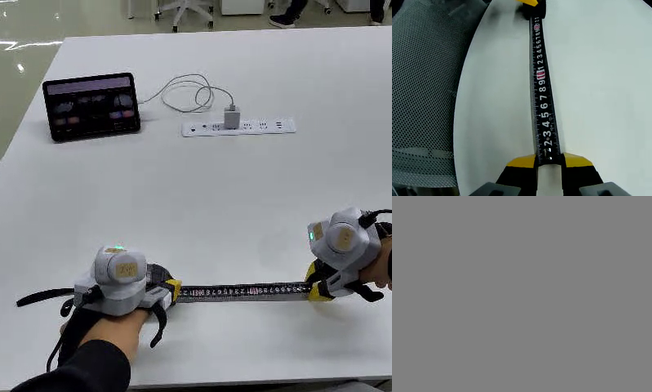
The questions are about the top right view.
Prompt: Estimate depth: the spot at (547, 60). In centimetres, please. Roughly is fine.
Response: 16 cm

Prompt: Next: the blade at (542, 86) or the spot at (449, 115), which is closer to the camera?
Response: The blade at (542, 86)

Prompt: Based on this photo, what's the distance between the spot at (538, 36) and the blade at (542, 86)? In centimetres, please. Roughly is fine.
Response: 9 cm

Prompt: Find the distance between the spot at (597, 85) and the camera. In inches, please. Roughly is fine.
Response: 5 in

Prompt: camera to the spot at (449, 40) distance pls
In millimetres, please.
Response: 213 mm

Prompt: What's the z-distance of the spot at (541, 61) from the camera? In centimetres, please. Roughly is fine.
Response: 16 cm

